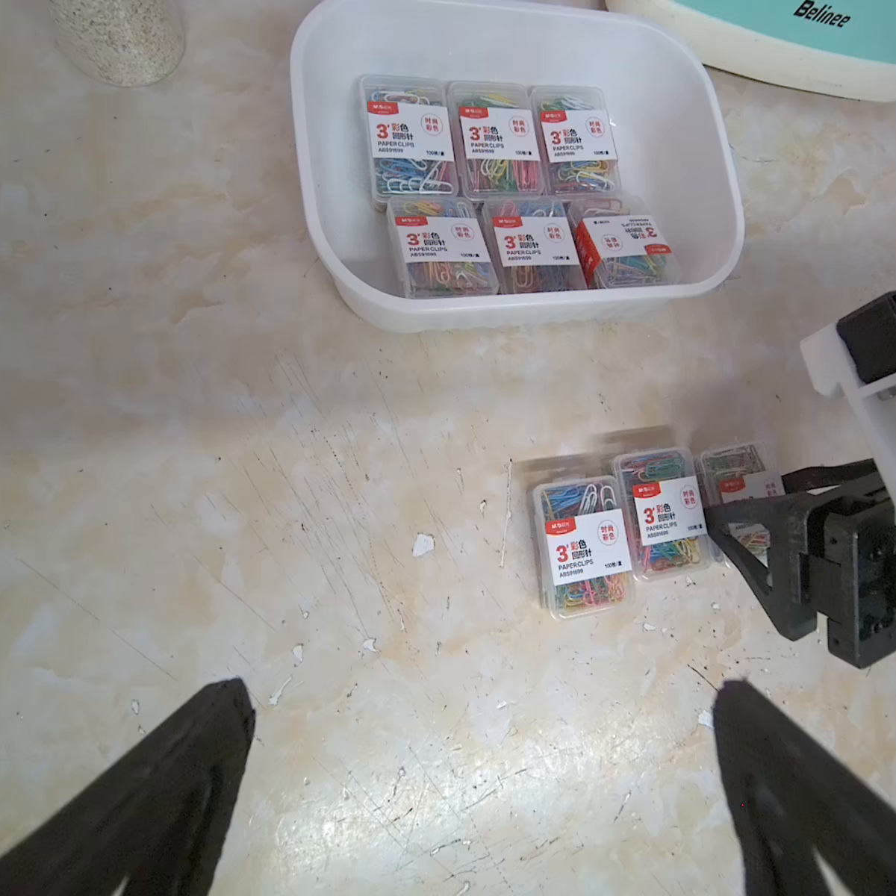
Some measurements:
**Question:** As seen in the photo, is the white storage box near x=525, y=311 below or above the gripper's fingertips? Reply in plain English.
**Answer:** The white storage box near x=525, y=311 appears above the gripper's fingertips in the photo.

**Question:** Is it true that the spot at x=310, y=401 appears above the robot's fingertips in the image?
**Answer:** Yes.

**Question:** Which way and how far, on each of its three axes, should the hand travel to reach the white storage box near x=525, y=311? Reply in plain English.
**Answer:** The gripper-frame move from the fingertips to the white storage box near x=525, y=311 is 1.2 in to the right, 0.9 in up and 7.7 in forward.

